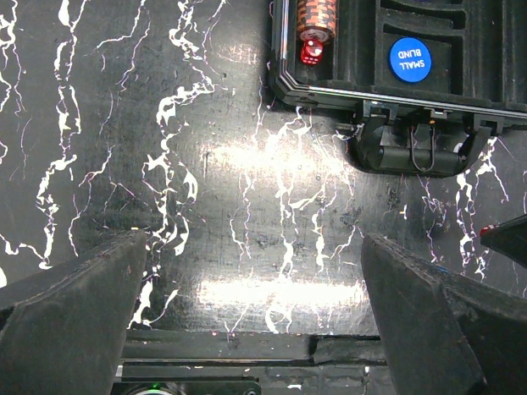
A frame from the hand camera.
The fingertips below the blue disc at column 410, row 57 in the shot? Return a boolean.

true

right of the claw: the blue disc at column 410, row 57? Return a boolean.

true

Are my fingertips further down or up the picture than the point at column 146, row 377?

up

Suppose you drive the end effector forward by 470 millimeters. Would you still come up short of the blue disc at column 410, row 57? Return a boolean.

false

